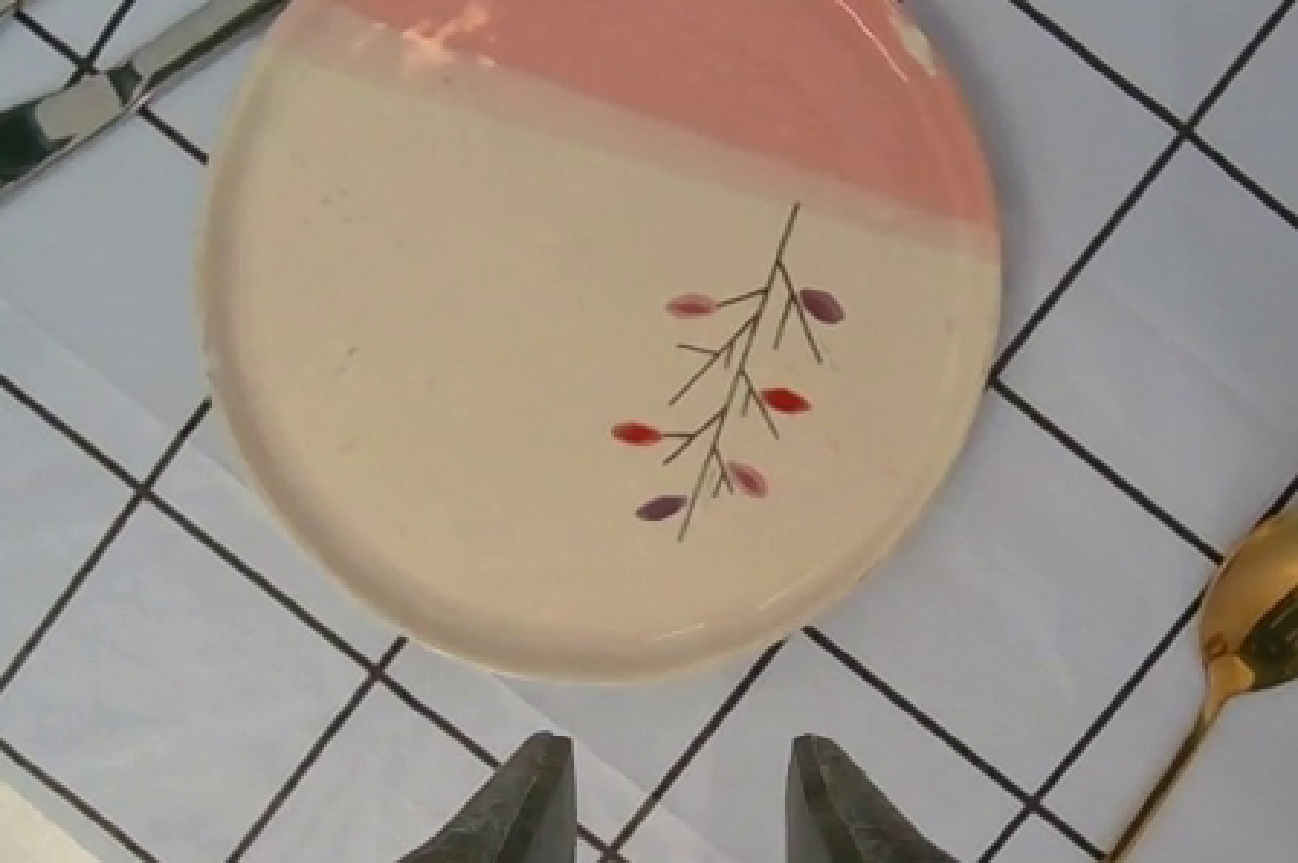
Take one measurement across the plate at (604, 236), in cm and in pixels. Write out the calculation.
True size ≈ 20.8 cm
Edge pixels: (201, 301), (998, 301)
Size in pixels = 998 − 201 = 797 px
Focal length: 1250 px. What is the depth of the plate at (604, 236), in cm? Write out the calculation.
Depth = focal length × true size / size in pixels = 1250 × 20.8 / 797 = 32.6 cm
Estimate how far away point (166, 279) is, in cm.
34.0
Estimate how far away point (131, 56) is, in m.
0.336
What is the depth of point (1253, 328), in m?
0.331
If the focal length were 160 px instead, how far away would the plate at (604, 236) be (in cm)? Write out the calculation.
Depth = focal length × true size / size in pixels = 160 × 20.8 / 797 = 4.2 cm
